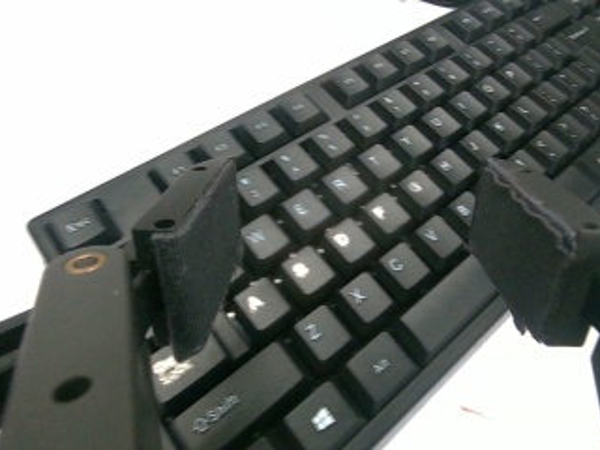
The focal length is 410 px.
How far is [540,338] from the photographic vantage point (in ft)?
0.27

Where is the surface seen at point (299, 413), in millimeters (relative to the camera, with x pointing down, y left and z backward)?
(55, 0, -118)

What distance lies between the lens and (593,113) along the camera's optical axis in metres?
0.18

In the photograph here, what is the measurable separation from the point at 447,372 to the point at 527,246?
0.206 ft

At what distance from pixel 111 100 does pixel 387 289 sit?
0.505ft

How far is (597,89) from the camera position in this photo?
198 millimetres

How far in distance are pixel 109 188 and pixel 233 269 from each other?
0.233 feet

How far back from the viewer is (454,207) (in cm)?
15.4

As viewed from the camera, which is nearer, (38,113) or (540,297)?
(540,297)

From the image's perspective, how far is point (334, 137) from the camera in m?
0.17

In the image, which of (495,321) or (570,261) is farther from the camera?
(495,321)

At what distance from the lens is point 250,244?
5.54 inches

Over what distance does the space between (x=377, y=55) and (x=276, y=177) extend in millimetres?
85

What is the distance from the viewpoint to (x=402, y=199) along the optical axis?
15.7 cm

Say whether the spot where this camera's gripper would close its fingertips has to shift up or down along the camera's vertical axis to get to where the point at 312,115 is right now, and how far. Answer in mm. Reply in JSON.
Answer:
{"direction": "up", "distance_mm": 41}

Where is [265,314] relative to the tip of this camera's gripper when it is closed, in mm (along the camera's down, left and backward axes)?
(33, 24, -23)

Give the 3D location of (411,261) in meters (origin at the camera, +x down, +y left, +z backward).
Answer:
(0.013, -0.040, -0.142)

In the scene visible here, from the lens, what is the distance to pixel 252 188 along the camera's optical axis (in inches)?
5.97

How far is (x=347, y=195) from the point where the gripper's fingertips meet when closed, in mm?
46

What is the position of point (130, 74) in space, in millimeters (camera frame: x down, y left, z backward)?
(-74, 83, -206)

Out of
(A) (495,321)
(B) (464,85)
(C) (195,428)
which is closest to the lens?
(C) (195,428)

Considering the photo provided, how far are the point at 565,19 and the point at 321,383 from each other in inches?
9.43

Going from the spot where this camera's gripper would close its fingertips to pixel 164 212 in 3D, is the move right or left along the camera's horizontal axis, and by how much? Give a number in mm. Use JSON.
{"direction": "left", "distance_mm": 40}

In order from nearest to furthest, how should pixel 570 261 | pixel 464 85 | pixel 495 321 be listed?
pixel 570 261
pixel 495 321
pixel 464 85

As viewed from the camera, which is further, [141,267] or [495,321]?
[495,321]

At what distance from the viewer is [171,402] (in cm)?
11.8

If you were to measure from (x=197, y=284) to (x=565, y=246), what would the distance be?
7.4cm
